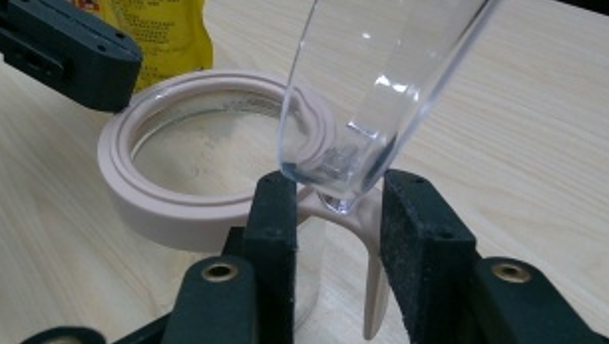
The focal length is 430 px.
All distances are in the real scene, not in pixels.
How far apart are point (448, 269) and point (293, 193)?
3.5cm

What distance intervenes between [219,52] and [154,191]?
27.1 centimetres

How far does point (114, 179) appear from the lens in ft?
0.435

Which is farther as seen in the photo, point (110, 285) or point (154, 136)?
point (110, 285)

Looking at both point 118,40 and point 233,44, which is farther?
point 233,44

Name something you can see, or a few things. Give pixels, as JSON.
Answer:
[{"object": "flipped-up clear lid", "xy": [401, 48]}]

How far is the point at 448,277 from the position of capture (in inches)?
2.94

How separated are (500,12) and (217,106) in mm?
392

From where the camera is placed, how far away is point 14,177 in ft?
0.853

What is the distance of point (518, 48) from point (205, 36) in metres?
0.297

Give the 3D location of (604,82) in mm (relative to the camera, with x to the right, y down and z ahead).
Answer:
(251, -75, 361)

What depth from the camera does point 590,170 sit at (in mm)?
281

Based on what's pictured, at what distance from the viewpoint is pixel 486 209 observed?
0.253m

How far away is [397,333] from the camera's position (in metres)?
0.196

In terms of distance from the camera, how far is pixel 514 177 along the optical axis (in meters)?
0.273

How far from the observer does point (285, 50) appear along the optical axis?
381 millimetres

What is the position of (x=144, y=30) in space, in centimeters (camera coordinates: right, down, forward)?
(-9.0, -7.9, 24.2)

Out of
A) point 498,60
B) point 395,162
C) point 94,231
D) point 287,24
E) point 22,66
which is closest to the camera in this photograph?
point 22,66
